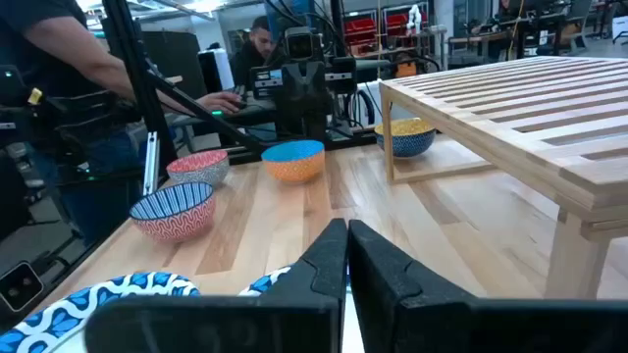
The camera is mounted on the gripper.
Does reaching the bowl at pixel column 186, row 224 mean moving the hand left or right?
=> Left.
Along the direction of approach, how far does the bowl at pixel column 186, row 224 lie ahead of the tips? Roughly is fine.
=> About 12 inches.
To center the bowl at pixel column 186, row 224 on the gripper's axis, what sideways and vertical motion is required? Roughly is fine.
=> Left 8 inches, down 6 inches.
